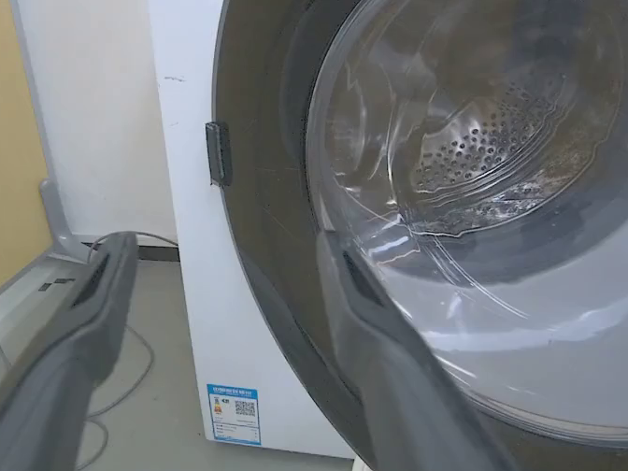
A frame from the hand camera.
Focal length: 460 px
Please identify which of the surface at (566, 162) and the surface at (214, 66) is nearest the camera.
The surface at (214, 66).
Range to the surface at (237, 115)? Roughly is fine.
About 40 centimetres.
How far does the camera sit from the surface at (78, 38)? Roughly is fine.
About 90 centimetres.
From where the camera is, is the surface at (53, 186) the more distant one compared to the surface at (153, 379)?
Yes.
